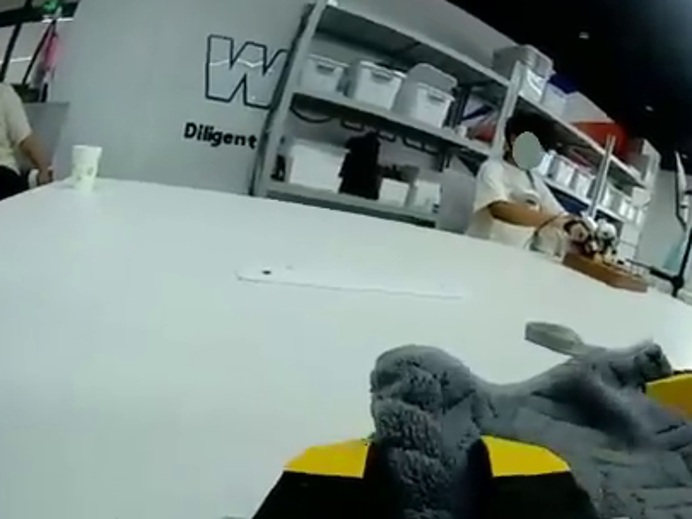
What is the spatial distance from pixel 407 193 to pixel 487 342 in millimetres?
2343

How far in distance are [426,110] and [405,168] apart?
0.688 m

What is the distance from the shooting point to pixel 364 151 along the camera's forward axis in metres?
2.392

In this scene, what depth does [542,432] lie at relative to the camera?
11.5cm

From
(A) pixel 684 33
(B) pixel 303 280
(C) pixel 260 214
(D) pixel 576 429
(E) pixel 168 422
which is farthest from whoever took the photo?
(A) pixel 684 33

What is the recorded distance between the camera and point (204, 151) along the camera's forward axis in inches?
90.84

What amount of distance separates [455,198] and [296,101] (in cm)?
139.7

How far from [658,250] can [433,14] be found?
430.8 cm

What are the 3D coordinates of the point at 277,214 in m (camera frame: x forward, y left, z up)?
(0.730, 0.142, 0.092)

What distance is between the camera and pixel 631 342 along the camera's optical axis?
1.274 ft

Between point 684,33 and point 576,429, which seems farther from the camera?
point 684,33

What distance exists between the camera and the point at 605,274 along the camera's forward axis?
3.109 ft

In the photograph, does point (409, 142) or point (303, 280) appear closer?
point (303, 280)

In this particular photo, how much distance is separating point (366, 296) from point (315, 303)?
2.66 inches

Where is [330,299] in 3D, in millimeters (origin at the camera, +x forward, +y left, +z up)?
(335, 15, -37)

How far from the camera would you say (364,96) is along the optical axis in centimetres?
194.7

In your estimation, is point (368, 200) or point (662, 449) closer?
point (662, 449)

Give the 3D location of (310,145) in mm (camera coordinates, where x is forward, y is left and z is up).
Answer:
(2148, 238, 692)

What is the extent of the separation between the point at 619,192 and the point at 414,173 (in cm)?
252.7

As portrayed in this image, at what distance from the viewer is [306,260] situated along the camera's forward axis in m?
0.450

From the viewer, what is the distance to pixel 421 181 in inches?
100.08

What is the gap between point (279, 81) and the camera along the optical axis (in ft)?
7.590

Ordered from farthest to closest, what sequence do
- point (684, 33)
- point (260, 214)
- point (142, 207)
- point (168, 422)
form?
point (684, 33) → point (260, 214) → point (142, 207) → point (168, 422)
